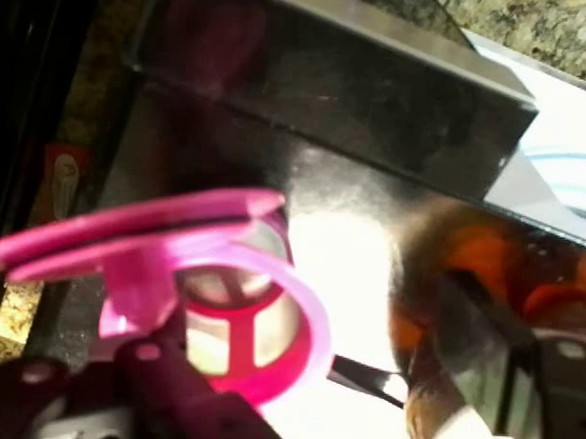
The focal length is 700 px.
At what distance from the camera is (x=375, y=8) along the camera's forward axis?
192 mm

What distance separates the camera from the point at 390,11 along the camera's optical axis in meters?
0.211

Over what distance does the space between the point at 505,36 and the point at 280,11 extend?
0.336 meters

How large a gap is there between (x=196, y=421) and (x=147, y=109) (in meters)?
0.098

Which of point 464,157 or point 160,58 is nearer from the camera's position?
point 160,58

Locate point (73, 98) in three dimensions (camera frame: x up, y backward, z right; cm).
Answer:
(8.4, -46.8, -15.1)

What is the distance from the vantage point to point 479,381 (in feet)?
0.522

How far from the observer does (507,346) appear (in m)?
0.146

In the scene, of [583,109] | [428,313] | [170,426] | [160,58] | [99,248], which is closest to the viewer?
[170,426]

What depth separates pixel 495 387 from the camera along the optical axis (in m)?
0.151

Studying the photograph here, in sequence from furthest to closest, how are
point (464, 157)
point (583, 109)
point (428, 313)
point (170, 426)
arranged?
point (583, 109) → point (428, 313) → point (464, 157) → point (170, 426)

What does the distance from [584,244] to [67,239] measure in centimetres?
14.1

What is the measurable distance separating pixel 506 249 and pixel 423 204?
2.9 cm

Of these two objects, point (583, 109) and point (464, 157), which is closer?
point (464, 157)

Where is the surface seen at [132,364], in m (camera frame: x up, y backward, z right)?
(-0.025, -0.116, -0.027)

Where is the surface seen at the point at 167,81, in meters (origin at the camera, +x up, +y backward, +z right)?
(0.034, -0.169, -0.031)

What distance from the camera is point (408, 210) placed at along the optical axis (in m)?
0.195

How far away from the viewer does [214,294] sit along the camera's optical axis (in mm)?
167

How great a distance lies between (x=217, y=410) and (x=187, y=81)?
0.313 ft

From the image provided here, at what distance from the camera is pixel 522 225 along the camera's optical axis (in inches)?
7.86

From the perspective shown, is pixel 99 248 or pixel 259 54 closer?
pixel 99 248

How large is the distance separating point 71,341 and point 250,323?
0.071m

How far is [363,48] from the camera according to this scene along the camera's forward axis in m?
0.170
